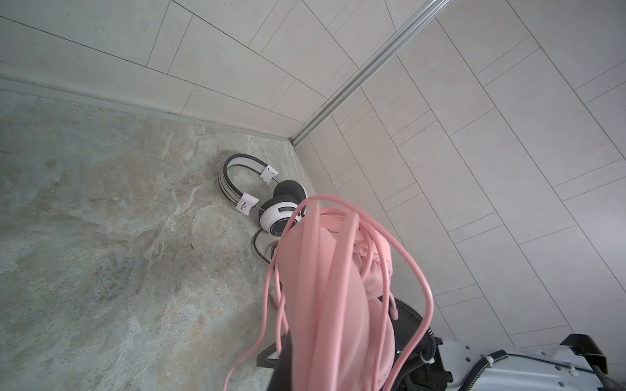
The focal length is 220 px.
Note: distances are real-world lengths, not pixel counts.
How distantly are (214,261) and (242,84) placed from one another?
1.352 ft

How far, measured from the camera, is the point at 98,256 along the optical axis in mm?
291

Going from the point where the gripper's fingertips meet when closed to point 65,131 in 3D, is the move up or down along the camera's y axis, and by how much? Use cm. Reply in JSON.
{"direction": "up", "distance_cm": 15.9}

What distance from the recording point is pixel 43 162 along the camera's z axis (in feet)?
0.964

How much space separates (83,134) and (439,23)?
87.6cm

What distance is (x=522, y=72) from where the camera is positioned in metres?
0.553

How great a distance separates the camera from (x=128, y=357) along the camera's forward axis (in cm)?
26.9

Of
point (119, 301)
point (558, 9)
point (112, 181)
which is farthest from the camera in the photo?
point (558, 9)

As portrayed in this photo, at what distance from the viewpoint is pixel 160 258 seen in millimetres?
344

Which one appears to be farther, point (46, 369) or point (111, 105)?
point (111, 105)

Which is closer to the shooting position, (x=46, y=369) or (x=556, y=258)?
(x=46, y=369)

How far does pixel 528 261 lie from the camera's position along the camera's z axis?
59.3 cm

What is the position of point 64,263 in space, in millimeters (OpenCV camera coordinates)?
(-289, 62, 265)

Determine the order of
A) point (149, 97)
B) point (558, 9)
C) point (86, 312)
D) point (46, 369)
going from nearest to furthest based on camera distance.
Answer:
1. point (46, 369)
2. point (86, 312)
3. point (149, 97)
4. point (558, 9)

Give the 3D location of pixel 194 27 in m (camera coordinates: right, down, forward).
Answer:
(-0.191, -0.301, 0.389)

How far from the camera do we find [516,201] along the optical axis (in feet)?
1.933

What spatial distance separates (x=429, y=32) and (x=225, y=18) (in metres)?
0.587

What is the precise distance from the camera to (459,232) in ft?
2.183

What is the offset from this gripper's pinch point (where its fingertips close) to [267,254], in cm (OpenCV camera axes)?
(-7.9, 5.0, 41.2)

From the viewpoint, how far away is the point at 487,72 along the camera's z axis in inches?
23.07

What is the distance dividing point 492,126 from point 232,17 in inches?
27.06

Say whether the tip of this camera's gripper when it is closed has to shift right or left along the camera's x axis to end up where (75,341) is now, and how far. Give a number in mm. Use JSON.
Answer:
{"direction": "left", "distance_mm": 253}

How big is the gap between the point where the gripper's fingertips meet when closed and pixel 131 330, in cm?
30.4

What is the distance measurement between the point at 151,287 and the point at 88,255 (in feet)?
0.277

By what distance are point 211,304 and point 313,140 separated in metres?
0.682

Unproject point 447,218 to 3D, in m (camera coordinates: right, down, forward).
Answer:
(0.451, 0.031, 0.677)

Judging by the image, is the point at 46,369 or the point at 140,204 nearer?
the point at 46,369
